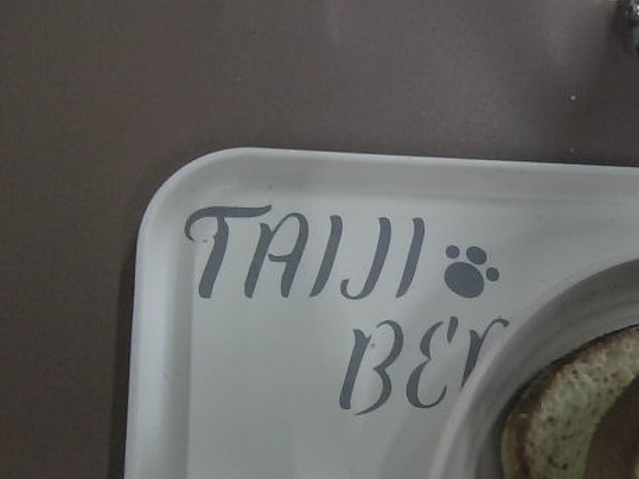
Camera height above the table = 0.212 meters
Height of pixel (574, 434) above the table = 0.038 meters
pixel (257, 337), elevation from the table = 0.000 meters
